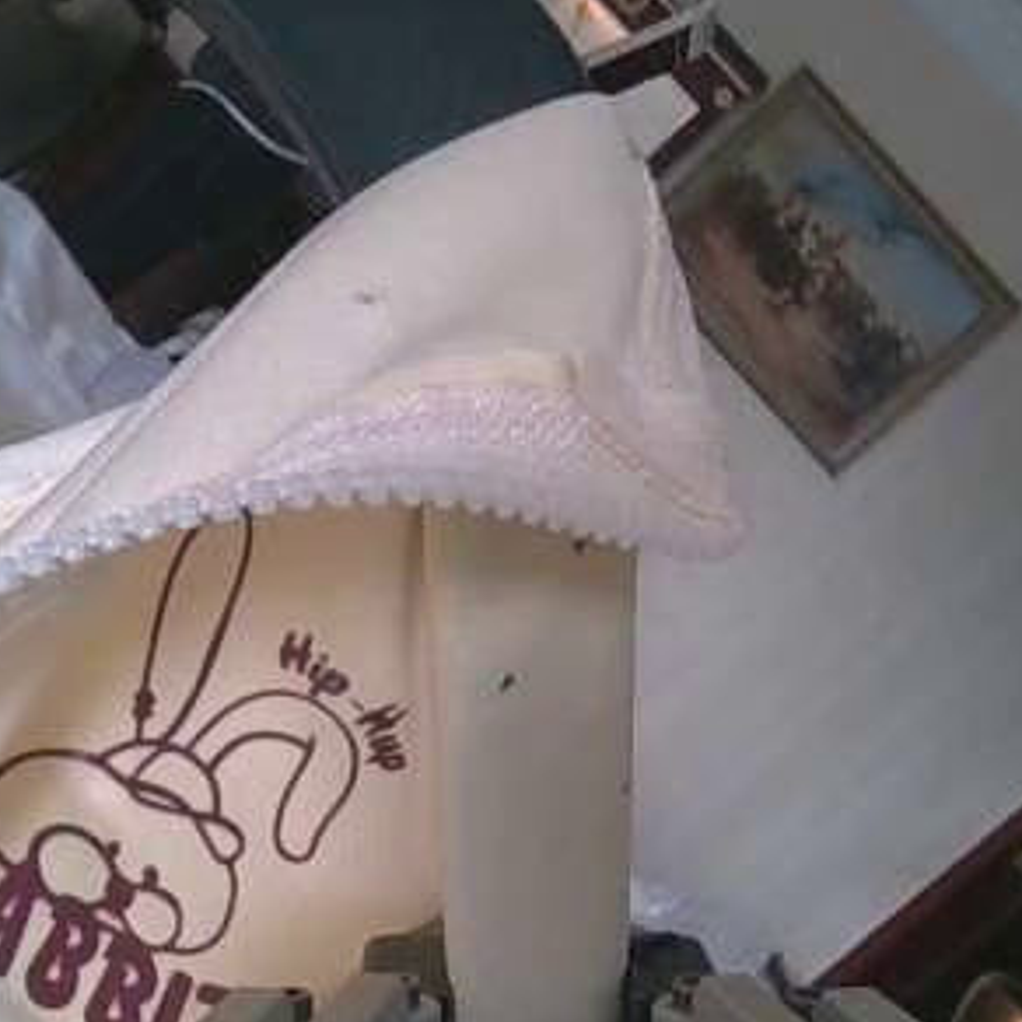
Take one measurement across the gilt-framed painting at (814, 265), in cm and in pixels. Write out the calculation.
Real size ≈ 82.3 cm
Edge pixels: (703, 143), (927, 390)
Size in the image = √((927 - 703)² + (390 - 143)²) = 333 px
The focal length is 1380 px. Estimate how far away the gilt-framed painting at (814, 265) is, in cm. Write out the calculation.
Distance = focal length · real size / size in the image = 1380 · 82.3 / 333 = 341.1 cm
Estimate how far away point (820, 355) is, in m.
3.41
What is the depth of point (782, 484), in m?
3.46
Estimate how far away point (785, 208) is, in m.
3.37
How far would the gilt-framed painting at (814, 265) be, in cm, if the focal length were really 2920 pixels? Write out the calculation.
Distance = focal length · real size / size in the image = 2920 · 82.3 / 333 = 721.7 cm
